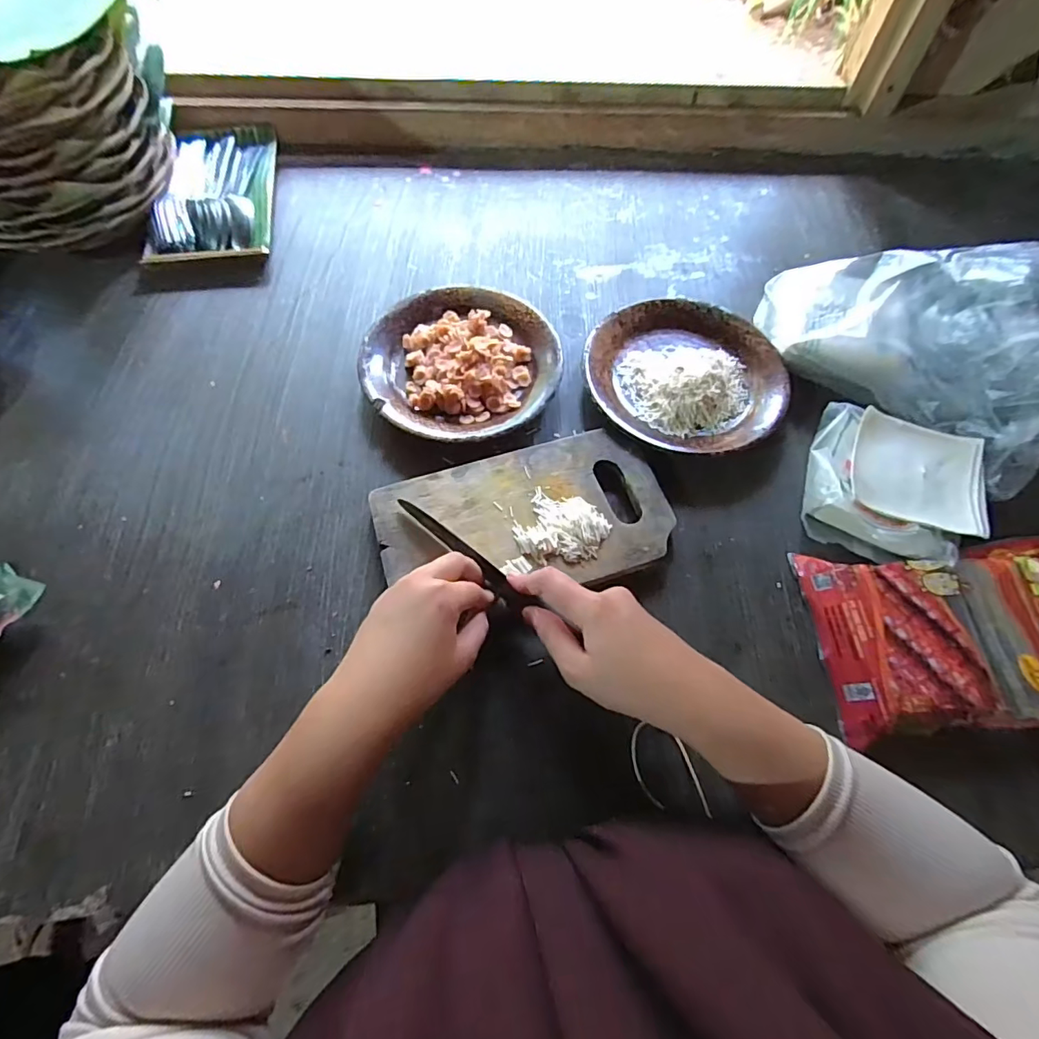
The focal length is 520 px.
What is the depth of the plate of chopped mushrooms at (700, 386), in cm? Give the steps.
Opposite edges: (584, 376), (789, 376)
Real size ≈ 19.6 cm
Apparent size = 789 - 584 = 205 px
Depth = focal length × real size / apparent size = 520 × 19.6 / 205 = 49.7 cm
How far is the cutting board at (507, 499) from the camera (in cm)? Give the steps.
Opposite edges: (381, 560), (662, 491)
Real size ≈ 24.2 cm
Apparent size = √((662 - 381)² + (560 - 491)²) = 289 px
Depth = focal length × real size / apparent size = 520 × 24.2 / 289 = 43.5 cm
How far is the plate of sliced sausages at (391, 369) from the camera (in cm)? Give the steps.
Opposite edges: (357, 363), (562, 363)
Real size ≈ 19.8 cm
Apparent size = 562 - 357 = 205 px
Depth = focal length × real size / apparent size = 520 × 19.8 / 205 = 50.2 cm
